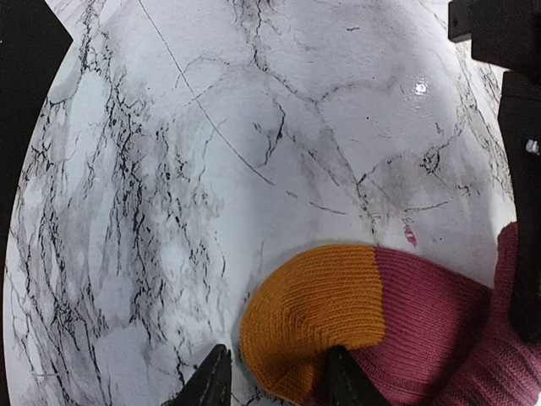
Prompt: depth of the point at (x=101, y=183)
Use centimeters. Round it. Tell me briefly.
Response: Close to 11 cm.

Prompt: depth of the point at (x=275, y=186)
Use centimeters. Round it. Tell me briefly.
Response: Close to 11 cm.

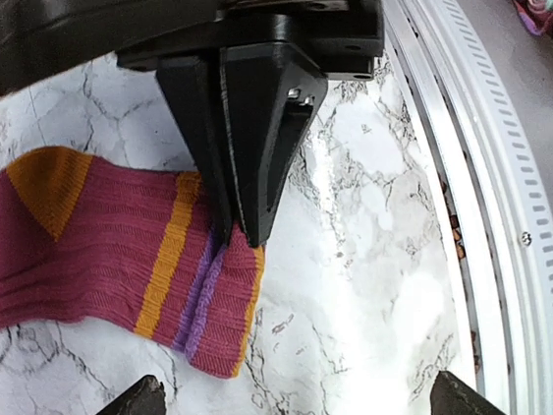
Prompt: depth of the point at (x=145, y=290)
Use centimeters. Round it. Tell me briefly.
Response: Close to 14 cm.

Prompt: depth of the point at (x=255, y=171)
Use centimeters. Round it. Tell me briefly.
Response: Close to 12 cm.

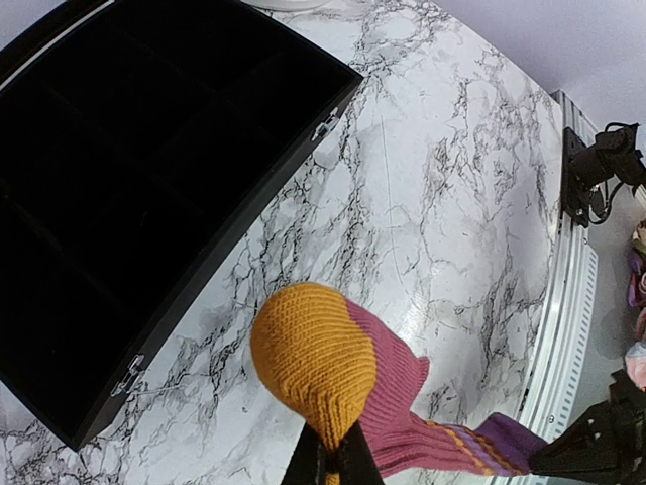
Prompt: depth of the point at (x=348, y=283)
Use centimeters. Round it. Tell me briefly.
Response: Close to 30 cm.

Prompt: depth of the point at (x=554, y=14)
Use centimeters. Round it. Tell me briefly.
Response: Close to 42 cm.

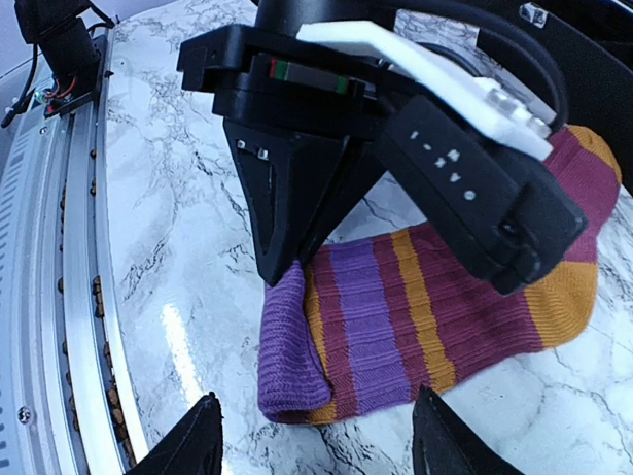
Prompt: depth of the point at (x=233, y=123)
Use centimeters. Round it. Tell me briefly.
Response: Close to 15 cm.

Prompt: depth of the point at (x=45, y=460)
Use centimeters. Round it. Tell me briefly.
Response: Close to 12 cm.

